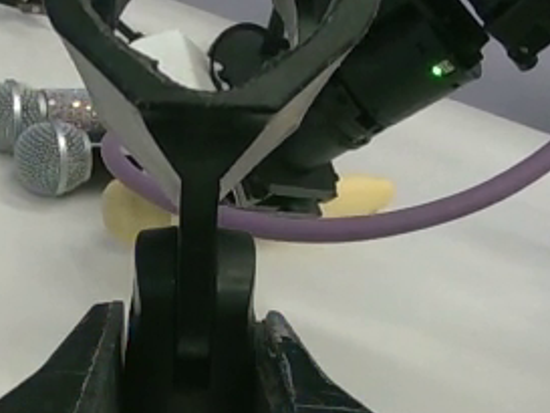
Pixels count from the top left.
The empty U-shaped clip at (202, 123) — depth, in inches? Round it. 4 in
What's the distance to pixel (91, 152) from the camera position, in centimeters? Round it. 54 cm
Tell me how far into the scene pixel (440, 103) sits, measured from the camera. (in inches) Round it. 31 in
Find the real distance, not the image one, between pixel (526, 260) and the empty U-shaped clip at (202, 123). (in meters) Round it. 0.56 m
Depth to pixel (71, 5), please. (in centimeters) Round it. 9 cm
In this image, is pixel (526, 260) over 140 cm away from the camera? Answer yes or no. no
